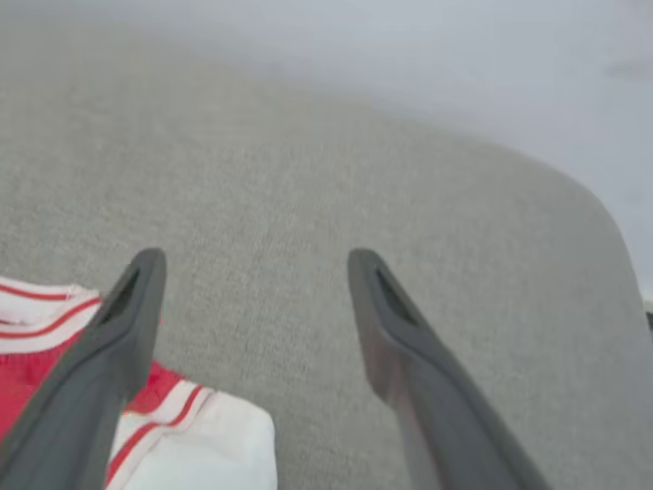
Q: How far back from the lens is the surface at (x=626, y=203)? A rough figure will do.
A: 62 centimeters
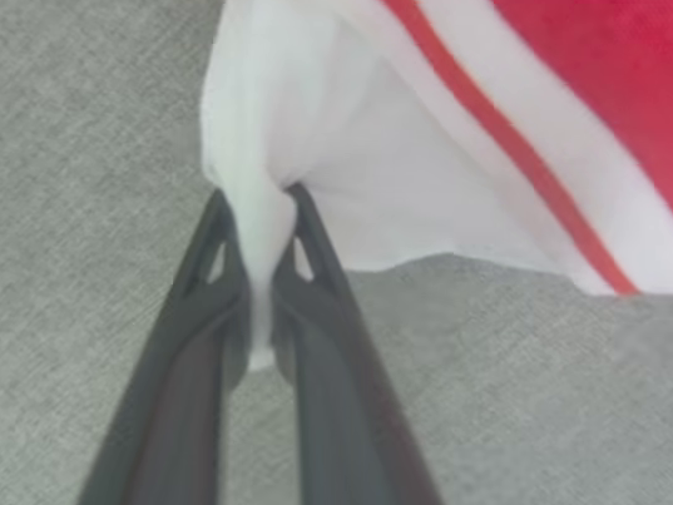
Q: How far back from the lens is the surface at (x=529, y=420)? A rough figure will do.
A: 17 centimeters
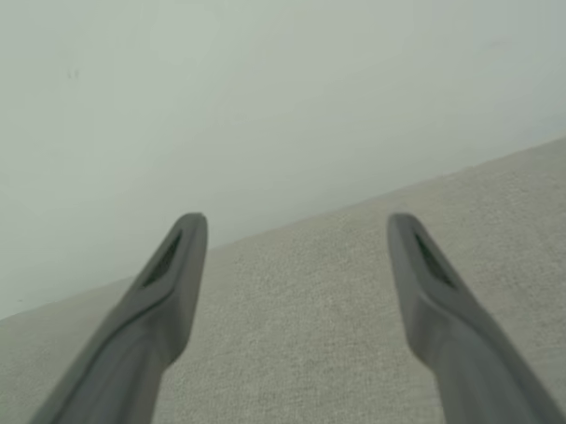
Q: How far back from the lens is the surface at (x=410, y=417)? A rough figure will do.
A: 24 centimeters
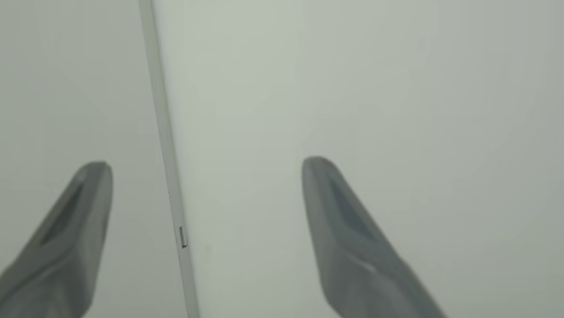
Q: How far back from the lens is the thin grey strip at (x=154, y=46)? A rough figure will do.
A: 74 centimeters
